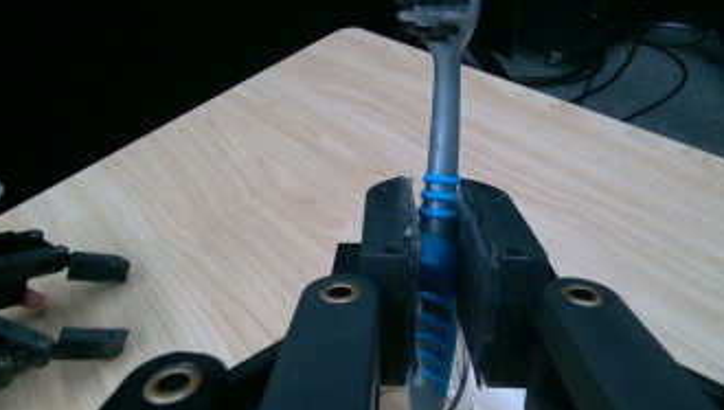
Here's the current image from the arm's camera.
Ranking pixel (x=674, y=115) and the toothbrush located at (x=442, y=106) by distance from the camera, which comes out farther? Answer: Pixel (x=674, y=115).
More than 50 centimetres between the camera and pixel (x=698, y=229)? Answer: Nope.
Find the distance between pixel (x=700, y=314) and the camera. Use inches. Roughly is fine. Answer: 11 inches.
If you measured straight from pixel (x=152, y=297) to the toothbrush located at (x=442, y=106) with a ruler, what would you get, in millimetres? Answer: 339 millimetres.
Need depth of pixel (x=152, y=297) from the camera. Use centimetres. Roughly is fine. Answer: 37 centimetres.
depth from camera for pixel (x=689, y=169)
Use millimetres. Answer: 347 millimetres.
